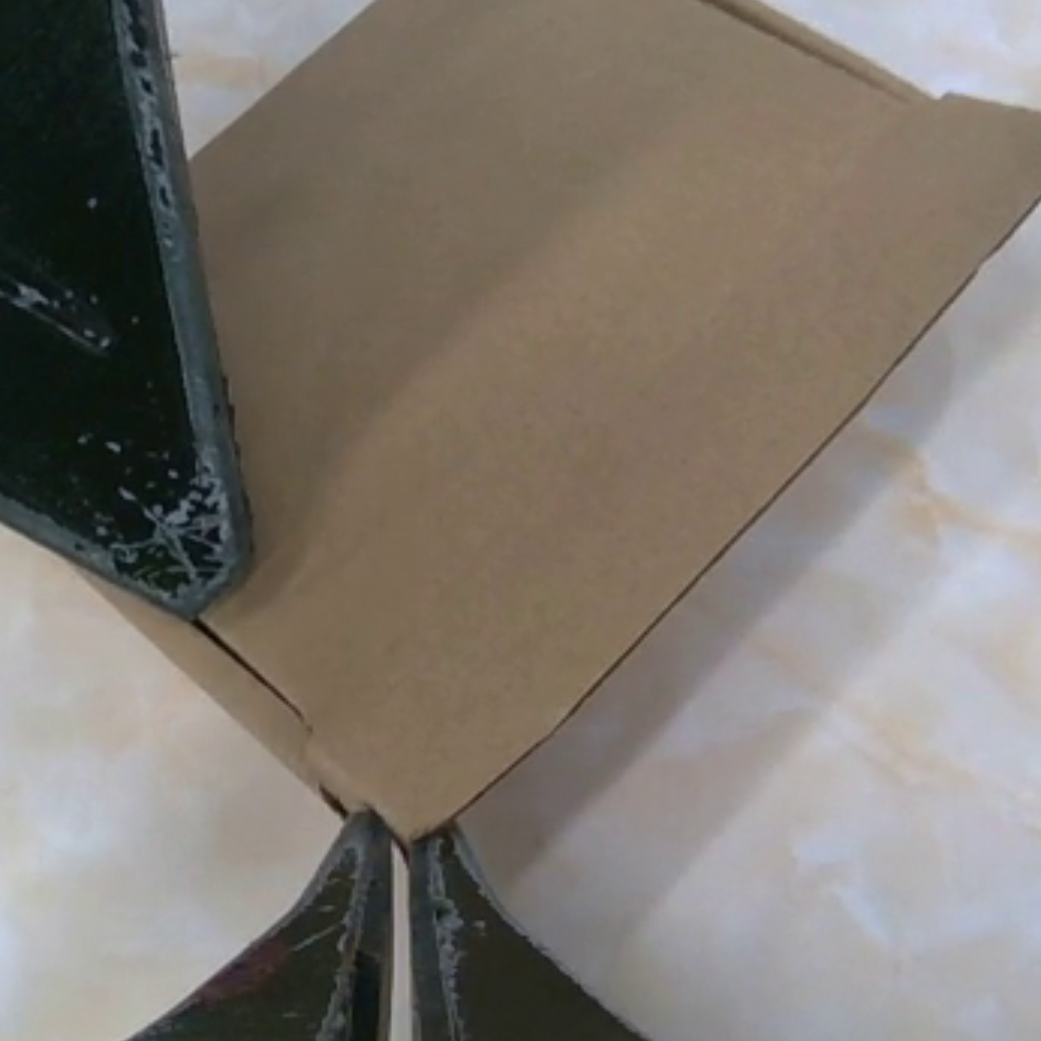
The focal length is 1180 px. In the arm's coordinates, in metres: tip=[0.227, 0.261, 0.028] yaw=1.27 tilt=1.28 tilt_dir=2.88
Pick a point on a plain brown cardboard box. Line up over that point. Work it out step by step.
Plain brown cardboard box: at (573, 248)
Spot straight below the gripper: (406, 840)
Gap right in the image ≈ 0.024 m
Gap up in the image ≈ 0.075 m
Image right, in the arm's axes = (cos(yaw), sin(yaw)) = (cos(1.27), sin(1.27)) = (0.296, 0.955)
Image up, in the arm's axes = (-sin(yaw), cos(yaw)) = (-0.955, 0.296)
Move = gap right × image right + gap up × image up = 0.024 × (0.296, 0.955) + 0.075 × (-0.955, 0.296) = (-0.065, 0.045) m
Target = tip + move = (0.227, 0.261) + (-0.065, 0.045) = (0.162, 0.306) m
Length of the move = √((-0.065)² + 0.045²) = 0.079 m
Lined up already (within 0.02 m)? 0.079 ≥ 0.02, so no
